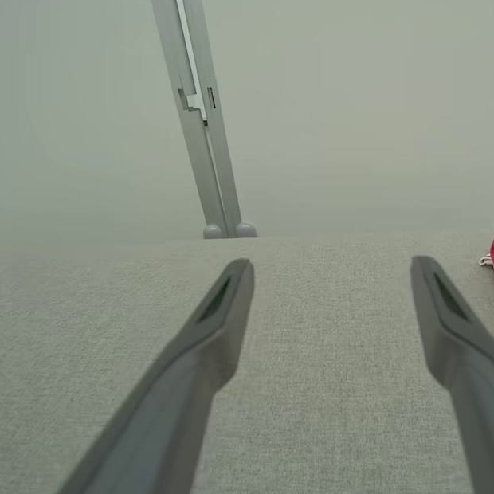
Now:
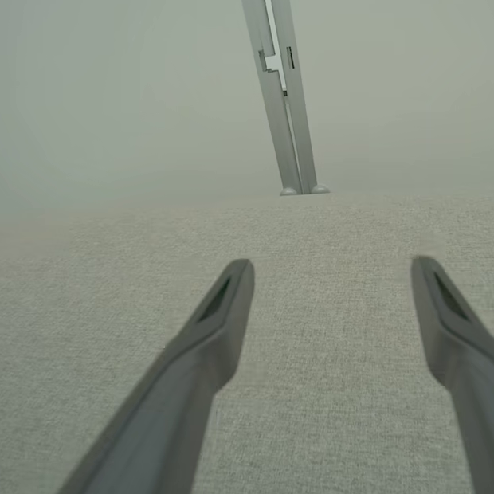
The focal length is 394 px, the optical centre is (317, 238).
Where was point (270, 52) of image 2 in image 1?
[191, 91]
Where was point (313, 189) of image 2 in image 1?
[238, 226]
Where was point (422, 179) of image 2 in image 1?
[344, 218]
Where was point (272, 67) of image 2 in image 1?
[193, 105]
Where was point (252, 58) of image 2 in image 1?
[172, 96]
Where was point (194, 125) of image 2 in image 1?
[112, 160]
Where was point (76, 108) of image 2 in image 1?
out of view
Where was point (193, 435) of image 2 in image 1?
on the gripper
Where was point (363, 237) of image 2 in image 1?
[259, 292]
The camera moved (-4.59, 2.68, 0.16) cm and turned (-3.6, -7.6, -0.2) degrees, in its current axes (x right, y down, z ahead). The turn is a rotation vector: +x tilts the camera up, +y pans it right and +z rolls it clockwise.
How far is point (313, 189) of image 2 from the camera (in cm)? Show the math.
Match in image 1: (238, 226)
Lens distortion: small
Corrected for the turn = (238, 226) rotated by (3.6, 7.6, 0.2) degrees = (291, 201)
Disparity in x = 291 − 313 = -22 px
Pixels from centre = 291 − 317 = -26 px
Depth = (focal length × move right − pixels from centre × move ahead) / disparity = (394 × (-4.59) − (-26) × 0.16) / (-22) = (-1808.46 − (-4.16)) / (-22) = -1804.3 / (-22) = 82.0 cm
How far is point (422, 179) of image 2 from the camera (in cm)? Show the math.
Match in image 1: (344, 218)
Lens distortion: small
Corrected for the turn = (344, 218) rotated by (3.6, 7.6, 0.2) degrees = (398, 193)
Disparity in x = 398 − 422 = -24 px
Pixels from centre = 398 − 317 = 81 px
Depth = (focal length × move right − pixels from centre × move ahead) / disparity = (394 × (-4.59) − 81 × 0.16) / (-24) = (-1808.46 − 12.96) / (-24) = -1821.42 / (-24) = 75.9 cm
